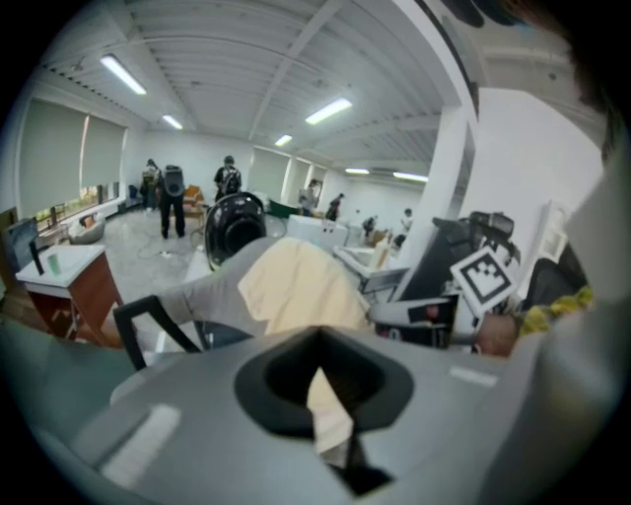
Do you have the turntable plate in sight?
no
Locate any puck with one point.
no puck visible
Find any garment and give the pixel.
(291, 287)
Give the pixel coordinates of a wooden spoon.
no wooden spoon in view
